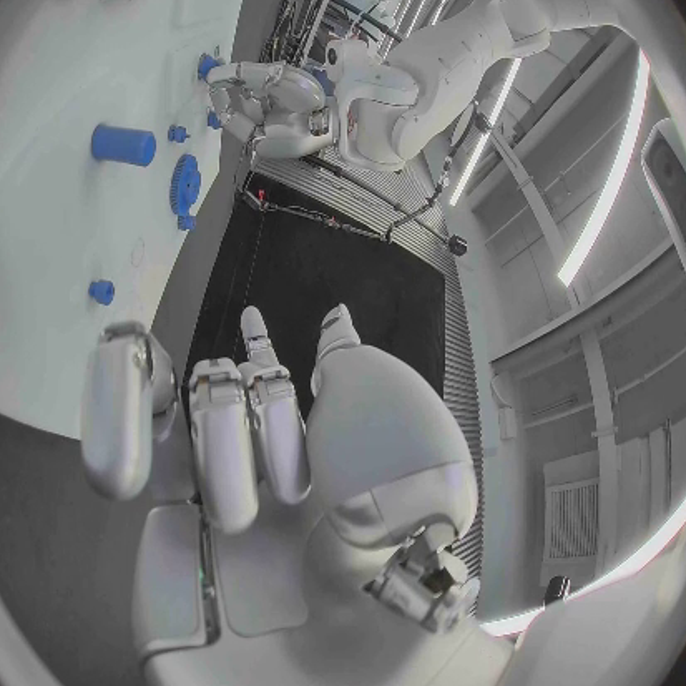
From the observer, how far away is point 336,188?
4.020 ft

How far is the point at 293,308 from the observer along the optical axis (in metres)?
0.916

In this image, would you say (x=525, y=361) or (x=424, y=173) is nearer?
(x=525, y=361)

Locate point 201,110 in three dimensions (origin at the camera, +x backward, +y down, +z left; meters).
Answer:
(-0.175, -0.223, 0.164)

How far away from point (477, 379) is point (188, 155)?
2.042 meters

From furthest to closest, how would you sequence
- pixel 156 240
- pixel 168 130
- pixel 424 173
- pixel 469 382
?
pixel 424 173, pixel 469 382, pixel 156 240, pixel 168 130

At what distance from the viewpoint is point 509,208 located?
7.664ft

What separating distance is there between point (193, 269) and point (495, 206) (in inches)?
139.12

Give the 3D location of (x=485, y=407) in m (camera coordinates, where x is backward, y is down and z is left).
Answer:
(-1.657, 0.439, -1.208)

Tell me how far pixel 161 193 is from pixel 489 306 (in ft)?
8.656

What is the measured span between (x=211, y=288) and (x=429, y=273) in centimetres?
122.6

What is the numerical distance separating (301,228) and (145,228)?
2.968 ft

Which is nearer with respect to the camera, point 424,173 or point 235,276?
point 235,276

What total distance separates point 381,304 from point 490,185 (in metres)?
2.878

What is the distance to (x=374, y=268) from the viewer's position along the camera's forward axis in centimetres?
114.6

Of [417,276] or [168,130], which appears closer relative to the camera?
[168,130]

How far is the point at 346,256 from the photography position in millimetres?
1076

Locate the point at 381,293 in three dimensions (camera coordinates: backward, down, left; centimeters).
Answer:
(-114.1, -20.6, -19.9)

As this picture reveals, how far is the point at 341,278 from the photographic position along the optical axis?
3.428 ft

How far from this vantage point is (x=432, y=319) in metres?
1.309

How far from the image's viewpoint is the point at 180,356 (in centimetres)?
37.4

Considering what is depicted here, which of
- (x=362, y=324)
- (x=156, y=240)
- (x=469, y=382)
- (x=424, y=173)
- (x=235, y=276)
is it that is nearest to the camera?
(x=156, y=240)

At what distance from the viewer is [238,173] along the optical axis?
51.1 centimetres
